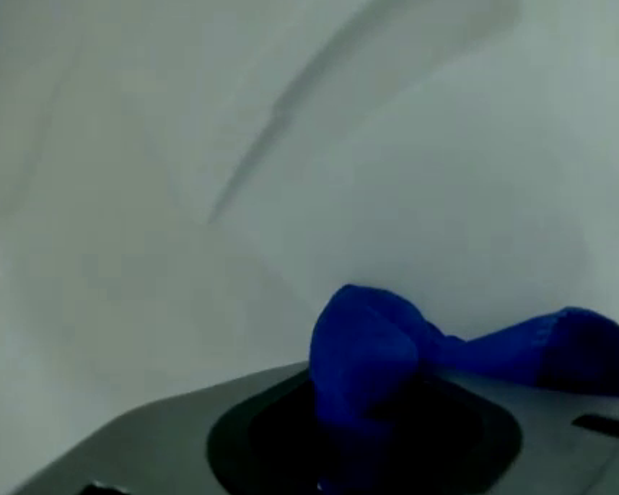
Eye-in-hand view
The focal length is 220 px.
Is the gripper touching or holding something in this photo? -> Yes, there is something bunched up in the gripper's opening.
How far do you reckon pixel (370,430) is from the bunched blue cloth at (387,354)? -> It comes to 3 cm.
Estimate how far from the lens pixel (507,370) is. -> I'd say 6 cm.
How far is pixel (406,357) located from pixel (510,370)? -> It comes to 5 cm.
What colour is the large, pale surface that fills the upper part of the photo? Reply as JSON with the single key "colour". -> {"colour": "white"}
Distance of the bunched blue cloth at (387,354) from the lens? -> Approximately 7 cm.
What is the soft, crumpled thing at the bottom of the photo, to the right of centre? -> It looks like a piece of fabric, bunched up at the gripper.
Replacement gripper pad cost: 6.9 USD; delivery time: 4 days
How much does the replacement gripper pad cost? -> The replacement gripper pad costs 6.9 USD.
